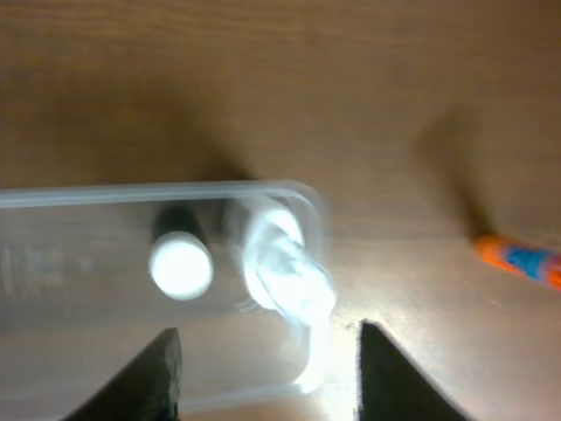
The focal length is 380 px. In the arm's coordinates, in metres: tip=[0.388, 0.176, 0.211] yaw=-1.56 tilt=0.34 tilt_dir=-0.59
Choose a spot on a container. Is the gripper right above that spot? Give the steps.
Container: at (28, 305)
Where the gripper would land: (203, 213)
Offset right in the image ≈ -0.138 m
Offset up in the image ≈ -0.070 m
Image right, in the arm's axes = (cos(yaw), sin(yaw)) = (cos(-1.56), sin(-1.56)) = (0.011, -1.000)
Image up, in the arm's axes = (-sin(yaw), cos(yaw)) = (1.000, 0.011)
Move = offset right · image right + offset up · image up = -0.138 · (0.011, -1.000) + (-0.070) · (1.000, 0.011) = (-0.072, 0.137) m
Target = tip + move = (0.388, 0.176) + (-0.072, 0.137) = (0.316, 0.313) m
Distance to move = √((-0.072)² + 0.137²) = 0.155 m
Lined up (within 0.02 m)? 0.155 ≥ 0.02, so no
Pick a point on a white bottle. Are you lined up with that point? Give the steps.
White bottle: at (288, 280)
Where the gripper would land: (203, 213)
Offset right in the image ≈ 0.033 m
Offset up in the image ≈ -0.012 m
Image right, in the arm's axes = (cos(yaw), sin(yaw)) = (cos(-1.56), sin(-1.56)) = (0.011, -1.000)
Image up, in the arm's axes = (-sin(yaw), cos(yaw)) = (1.000, 0.011)
Move = offset right · image right + offset up · image up = 0.033 · (0.011, -1.000) + (-0.012) · (1.000, 0.011) = (-0.012, -0.033) m
Target = tip + move = (0.388, 0.176) + (-0.012, -0.033) = (0.376, 0.143) m
Distance to move = √((-0.012)² + (-0.033)²) = 0.035 m
Lined up (within 0.02 m)? 0.035 ≥ 0.02, so no
